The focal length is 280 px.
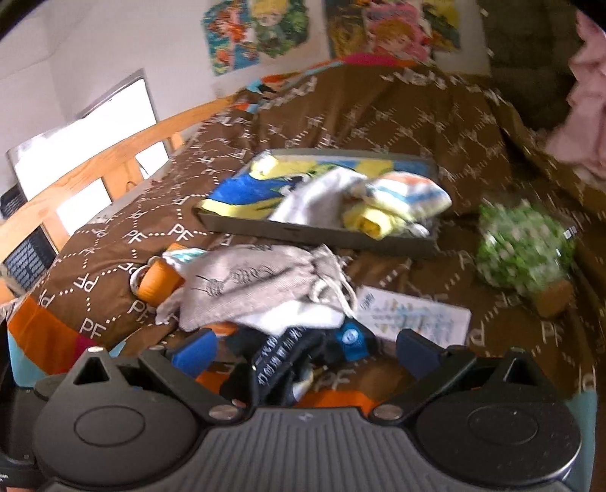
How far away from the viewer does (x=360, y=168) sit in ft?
1.69

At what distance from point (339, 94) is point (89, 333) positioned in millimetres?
690

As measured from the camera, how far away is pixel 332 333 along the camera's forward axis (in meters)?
0.23

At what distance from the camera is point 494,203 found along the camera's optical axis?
29.1cm

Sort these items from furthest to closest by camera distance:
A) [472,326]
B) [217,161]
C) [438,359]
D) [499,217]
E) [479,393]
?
[217,161], [499,217], [472,326], [438,359], [479,393]

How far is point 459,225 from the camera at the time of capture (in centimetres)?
35.5

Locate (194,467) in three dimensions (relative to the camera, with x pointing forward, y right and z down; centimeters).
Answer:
(3.8, -2.1, 3.7)

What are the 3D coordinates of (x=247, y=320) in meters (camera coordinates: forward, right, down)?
(0.216, -0.047, 0.045)

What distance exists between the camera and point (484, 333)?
0.22 meters

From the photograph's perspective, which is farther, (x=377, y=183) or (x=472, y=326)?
(x=377, y=183)

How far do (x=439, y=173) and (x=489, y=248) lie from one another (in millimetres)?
205

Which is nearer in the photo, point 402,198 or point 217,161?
point 402,198

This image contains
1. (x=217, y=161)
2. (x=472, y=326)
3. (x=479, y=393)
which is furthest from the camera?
(x=217, y=161)

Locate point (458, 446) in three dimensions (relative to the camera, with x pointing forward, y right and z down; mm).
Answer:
(42, 30, 37)

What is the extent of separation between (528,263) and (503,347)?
0.09 metres

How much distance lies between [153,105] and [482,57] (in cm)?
165.9

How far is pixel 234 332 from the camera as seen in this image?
0.749 feet

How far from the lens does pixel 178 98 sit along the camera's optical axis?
1.20 meters

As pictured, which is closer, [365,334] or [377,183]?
[365,334]

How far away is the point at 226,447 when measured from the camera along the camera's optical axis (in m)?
0.04

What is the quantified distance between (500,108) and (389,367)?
657 mm

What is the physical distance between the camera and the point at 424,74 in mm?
560

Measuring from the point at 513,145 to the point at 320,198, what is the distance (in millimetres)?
440
